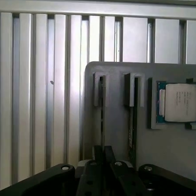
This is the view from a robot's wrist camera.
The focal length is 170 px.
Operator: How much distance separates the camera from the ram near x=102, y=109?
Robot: Around 200 mm
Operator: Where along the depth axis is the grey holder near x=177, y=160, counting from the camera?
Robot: Around 213 mm
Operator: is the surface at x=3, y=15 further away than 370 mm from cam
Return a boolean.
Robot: False
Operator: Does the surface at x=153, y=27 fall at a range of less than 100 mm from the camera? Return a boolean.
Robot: False
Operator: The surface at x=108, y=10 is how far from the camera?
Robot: Around 207 mm
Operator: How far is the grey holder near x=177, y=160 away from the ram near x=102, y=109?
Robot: Around 111 mm
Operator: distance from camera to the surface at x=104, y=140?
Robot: Around 202 mm
